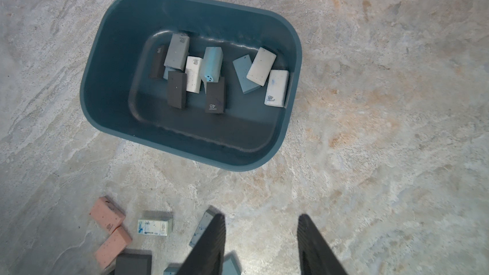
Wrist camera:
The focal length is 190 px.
Aligning the fingers with the storage box located at (107,76), as seen in the wrist camera, takes a vertical move of 18 mm up.
The remaining forward travel before the fingers are even with the storage box located at (107,76) is 179 mm.
To line up with the storage box located at (107,76), the gripper must shift left.
